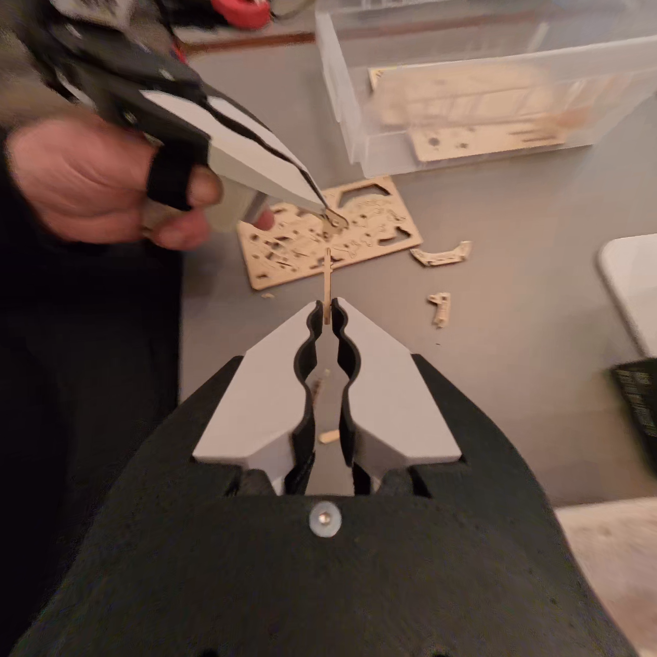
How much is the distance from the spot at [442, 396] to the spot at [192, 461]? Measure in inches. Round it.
3 inches

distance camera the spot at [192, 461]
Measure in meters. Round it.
0.06 meters

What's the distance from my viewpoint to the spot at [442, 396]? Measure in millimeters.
79 millimeters

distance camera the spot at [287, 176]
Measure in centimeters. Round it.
15 centimeters

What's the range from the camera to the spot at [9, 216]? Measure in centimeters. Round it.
18 centimeters

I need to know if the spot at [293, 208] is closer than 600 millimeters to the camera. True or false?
true

